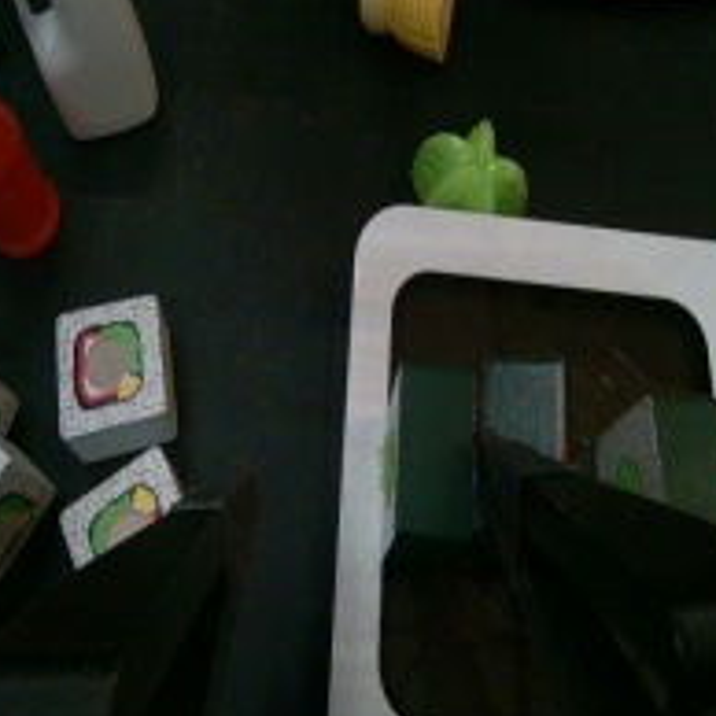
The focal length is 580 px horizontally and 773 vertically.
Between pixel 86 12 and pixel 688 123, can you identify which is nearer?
pixel 86 12

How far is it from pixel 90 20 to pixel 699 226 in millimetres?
255

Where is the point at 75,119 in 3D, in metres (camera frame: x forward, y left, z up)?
(0.236, 0.115, 0.073)

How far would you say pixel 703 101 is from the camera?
0.897 ft

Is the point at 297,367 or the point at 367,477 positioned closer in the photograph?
the point at 367,477

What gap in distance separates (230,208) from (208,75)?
55 mm

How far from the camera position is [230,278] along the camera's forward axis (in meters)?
0.234

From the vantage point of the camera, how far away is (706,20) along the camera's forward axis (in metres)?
0.289

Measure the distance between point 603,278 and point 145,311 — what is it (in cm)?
16.2

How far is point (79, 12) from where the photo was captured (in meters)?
0.209

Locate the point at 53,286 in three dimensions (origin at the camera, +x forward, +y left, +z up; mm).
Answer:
(228, 121, 21)

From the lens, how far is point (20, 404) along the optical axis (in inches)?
8.42

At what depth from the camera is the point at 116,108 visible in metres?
0.239

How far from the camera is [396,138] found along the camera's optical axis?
25.8 centimetres

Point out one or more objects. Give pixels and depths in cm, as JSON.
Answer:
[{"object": "green sushi", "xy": [112, 363], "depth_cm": 19.7}, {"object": "scale", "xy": [396, 274], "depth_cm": 20.0}]

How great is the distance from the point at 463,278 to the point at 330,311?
5.6 cm

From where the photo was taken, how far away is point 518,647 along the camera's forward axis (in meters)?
0.168
